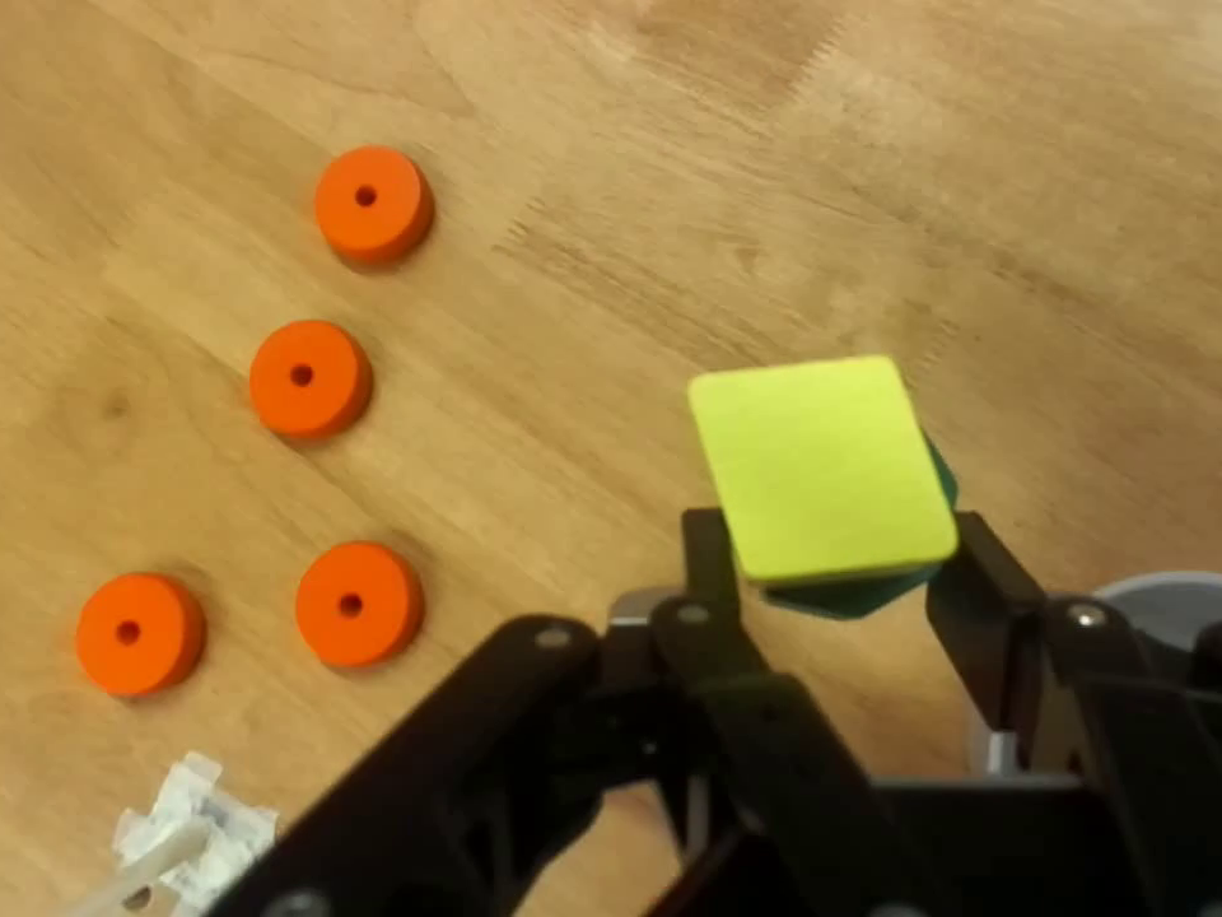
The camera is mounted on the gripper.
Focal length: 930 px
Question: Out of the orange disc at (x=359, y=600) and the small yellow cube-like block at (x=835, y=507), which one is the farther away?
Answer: orange disc

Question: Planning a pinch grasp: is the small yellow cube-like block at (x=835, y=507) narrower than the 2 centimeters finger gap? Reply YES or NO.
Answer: NO

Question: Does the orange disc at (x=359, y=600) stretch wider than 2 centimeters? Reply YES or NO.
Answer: YES

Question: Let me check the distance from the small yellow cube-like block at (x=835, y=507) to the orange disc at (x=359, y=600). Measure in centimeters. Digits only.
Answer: 18.0

